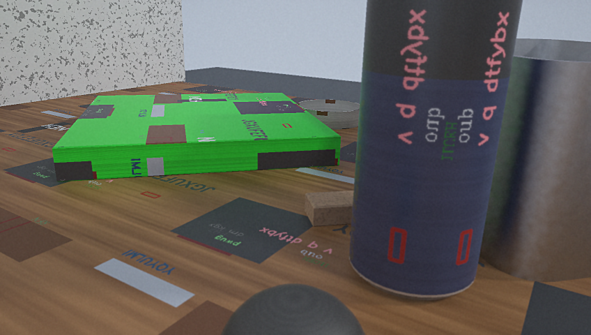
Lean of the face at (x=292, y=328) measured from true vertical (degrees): 67°
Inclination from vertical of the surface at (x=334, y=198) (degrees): 90°
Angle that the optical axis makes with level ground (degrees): 18°
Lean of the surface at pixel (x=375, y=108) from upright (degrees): 0°
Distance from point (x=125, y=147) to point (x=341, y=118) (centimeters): 21.5 cm
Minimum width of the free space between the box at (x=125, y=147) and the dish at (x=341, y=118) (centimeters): 0.5 cm
